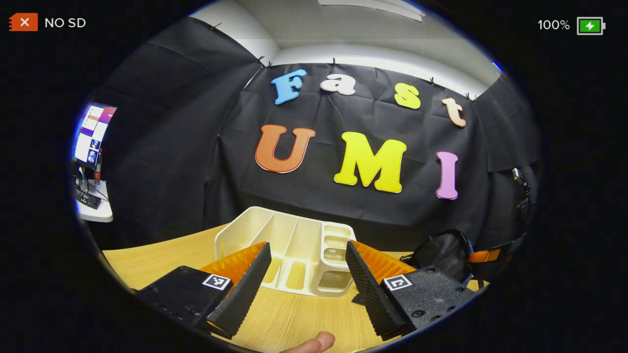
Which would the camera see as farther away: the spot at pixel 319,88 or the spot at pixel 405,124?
The spot at pixel 319,88
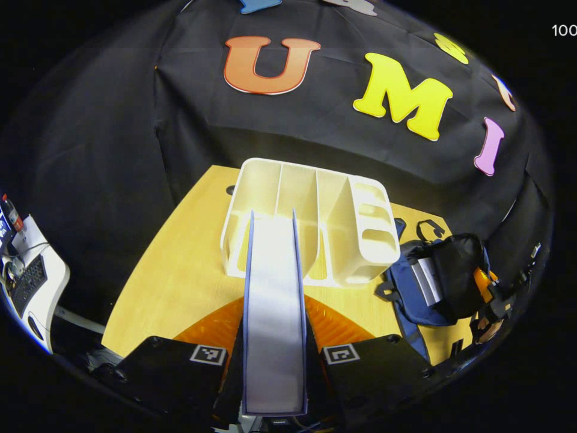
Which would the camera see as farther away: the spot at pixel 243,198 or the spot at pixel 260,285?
The spot at pixel 243,198
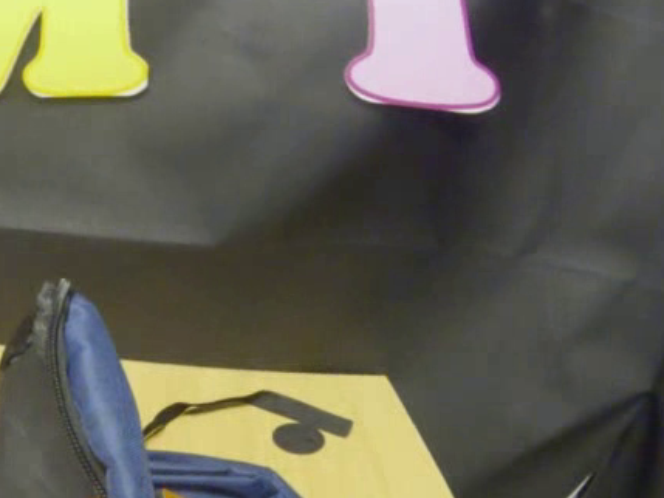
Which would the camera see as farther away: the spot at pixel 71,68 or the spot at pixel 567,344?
The spot at pixel 567,344
